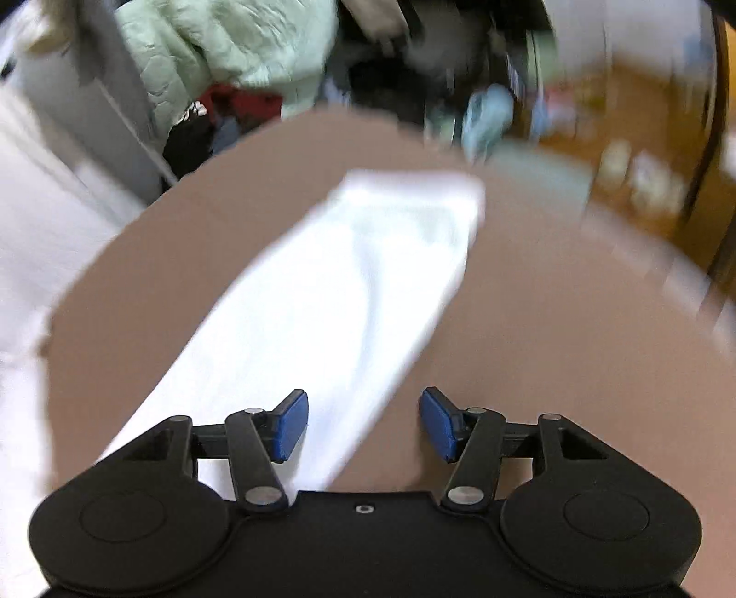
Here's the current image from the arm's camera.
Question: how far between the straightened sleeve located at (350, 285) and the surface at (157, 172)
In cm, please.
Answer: 83.3 cm

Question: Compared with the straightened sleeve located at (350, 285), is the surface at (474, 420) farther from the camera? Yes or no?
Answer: no

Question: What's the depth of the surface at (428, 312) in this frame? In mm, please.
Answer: 163 mm

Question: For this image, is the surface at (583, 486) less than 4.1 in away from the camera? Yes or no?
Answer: yes

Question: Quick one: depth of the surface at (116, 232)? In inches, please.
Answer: 22.8 in

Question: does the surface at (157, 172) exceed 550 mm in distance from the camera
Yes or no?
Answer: yes

